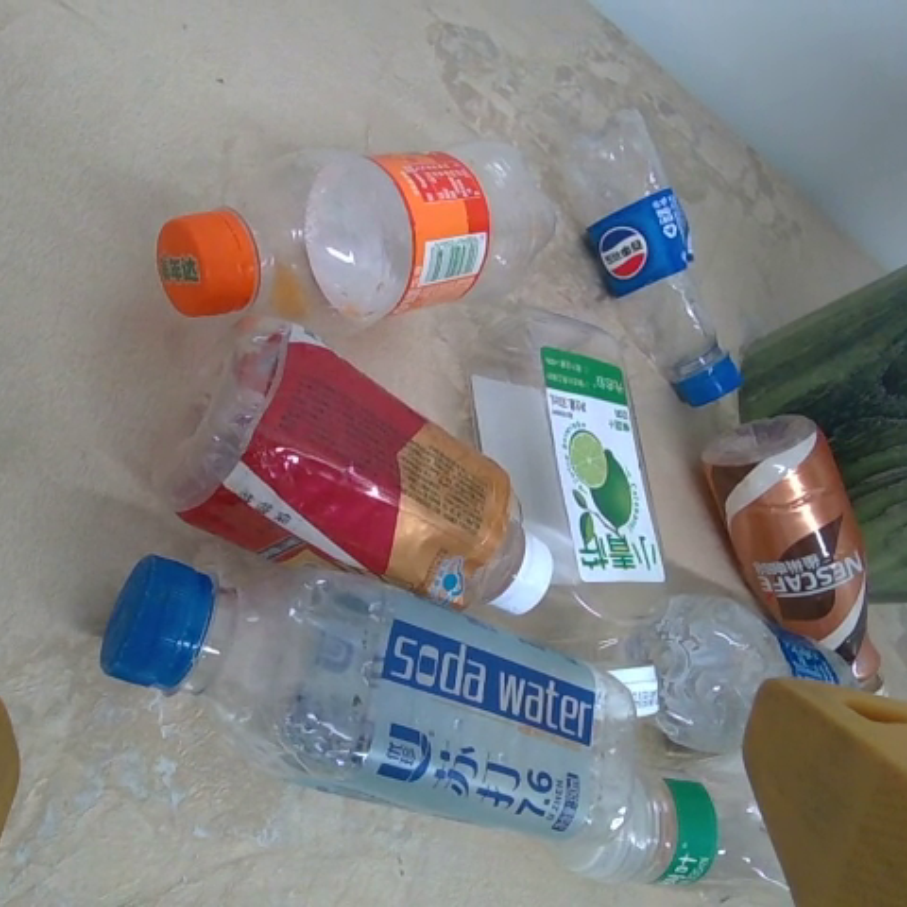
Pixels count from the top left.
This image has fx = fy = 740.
Should the hand be moved left or right to match up with the orange-capped bottle at <337, 237>? Left
Say whether the blue-labelled bottle at <639, 246> is left of the gripper. Yes or no? No
Q: how far are the fingertips from the red-labelled bottle at <337, 473>? Report lengths in centimeters. A rough figure will do. Say it as you would aloud. Eleven centimetres
What forward advance puts the fingertips level with the lime label at <594, 463>? Report lengths in centimeters. A rough figure will do. Say it as you would aloud. Nineteen centimetres
For this image, determine the depth of the brown coffee bottle at <781, 548>. Report lengths in centimeters. A rough figure will do. Say it as you would aloud. Thirty-six centimetres
Work out how far left or right the brown coffee bottle at <781, 548> is from the claw. Report lengths in centimeters. A rough figure will do. Say it as you would aloud. Right: twenty centimetres
